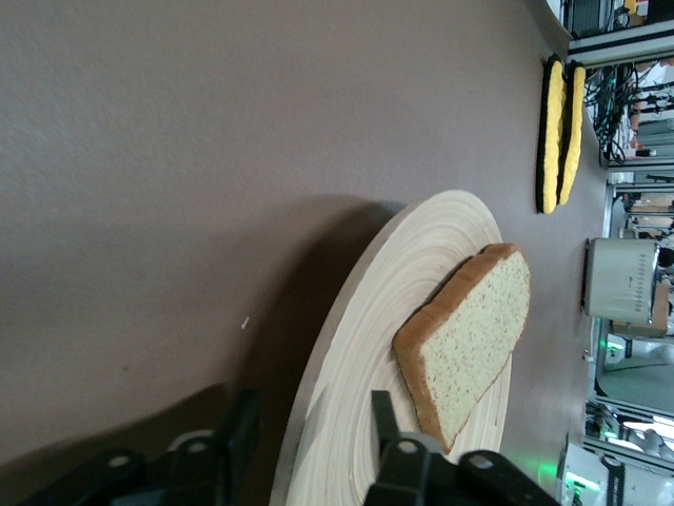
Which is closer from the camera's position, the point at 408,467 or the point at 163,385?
the point at 408,467

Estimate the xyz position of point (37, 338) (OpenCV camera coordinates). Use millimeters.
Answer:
(-83, 22, 111)

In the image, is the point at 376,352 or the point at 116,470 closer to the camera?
the point at 116,470

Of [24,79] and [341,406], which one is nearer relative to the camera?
[24,79]

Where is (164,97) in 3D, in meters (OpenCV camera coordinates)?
(-0.058, -0.053, 0.135)

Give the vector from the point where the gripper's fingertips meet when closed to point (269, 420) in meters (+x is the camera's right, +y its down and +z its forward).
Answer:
(-0.022, 0.013, 0.023)

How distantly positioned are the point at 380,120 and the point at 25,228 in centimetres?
19.0

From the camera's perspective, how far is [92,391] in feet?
0.404

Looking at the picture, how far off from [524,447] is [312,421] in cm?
69.7

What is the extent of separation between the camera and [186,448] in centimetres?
11.4

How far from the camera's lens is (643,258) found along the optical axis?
119.1 cm

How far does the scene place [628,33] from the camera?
0.620 m

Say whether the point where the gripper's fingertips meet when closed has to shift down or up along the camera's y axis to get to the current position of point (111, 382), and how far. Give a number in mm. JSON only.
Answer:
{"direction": "up", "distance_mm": 23}

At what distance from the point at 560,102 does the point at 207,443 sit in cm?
69.9

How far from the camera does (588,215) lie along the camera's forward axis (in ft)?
4.170

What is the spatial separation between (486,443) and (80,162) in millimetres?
370

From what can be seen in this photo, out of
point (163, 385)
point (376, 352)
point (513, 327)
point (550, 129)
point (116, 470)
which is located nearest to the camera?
point (116, 470)

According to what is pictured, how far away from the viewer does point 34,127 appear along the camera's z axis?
0.106 metres

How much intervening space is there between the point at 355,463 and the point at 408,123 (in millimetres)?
212

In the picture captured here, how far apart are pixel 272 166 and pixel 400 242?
0.235 feet

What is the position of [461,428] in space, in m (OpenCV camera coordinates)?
(0.092, 0.129, 0.306)

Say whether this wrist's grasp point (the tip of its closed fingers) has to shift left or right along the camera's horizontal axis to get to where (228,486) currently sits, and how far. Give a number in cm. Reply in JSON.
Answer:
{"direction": "left", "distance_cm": 2.4}

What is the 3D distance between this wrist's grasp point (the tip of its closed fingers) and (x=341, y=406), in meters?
0.037

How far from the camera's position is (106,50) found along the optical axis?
0.119 meters

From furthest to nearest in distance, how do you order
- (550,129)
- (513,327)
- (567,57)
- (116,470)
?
(567,57) > (550,129) > (513,327) > (116,470)

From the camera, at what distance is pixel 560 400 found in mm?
1046

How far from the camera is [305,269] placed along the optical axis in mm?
200
